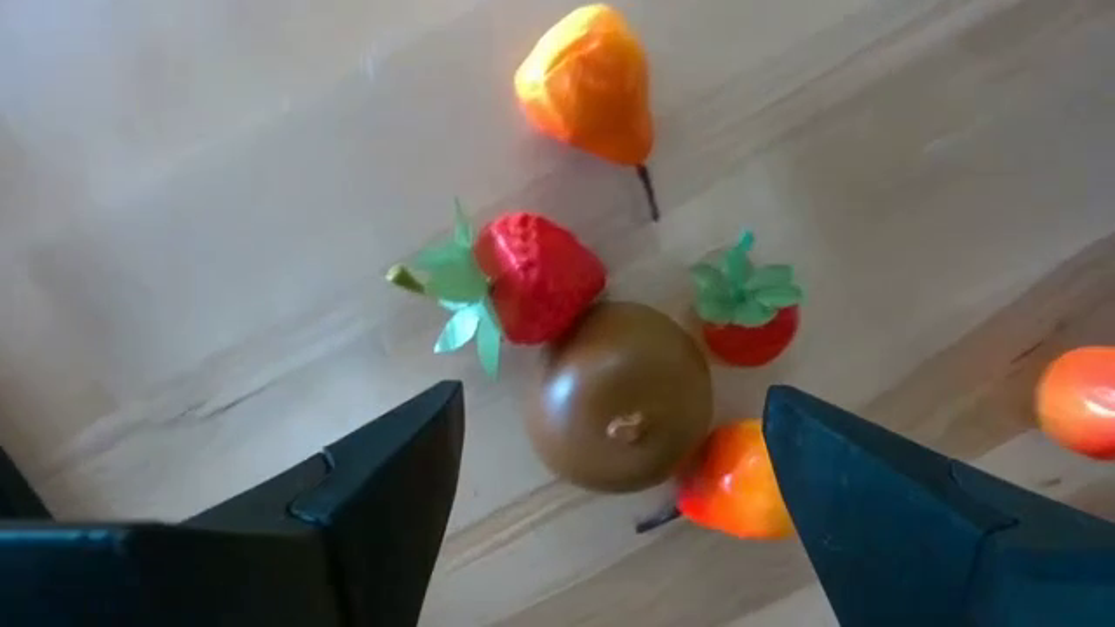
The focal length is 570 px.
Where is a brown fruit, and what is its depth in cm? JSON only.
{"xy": [621, 415], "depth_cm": 13.0}
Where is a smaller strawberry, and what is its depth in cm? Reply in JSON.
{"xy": [750, 296], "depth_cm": 14.3}
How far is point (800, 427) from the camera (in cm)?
9.1
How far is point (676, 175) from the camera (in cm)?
15.3
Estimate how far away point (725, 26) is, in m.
0.148
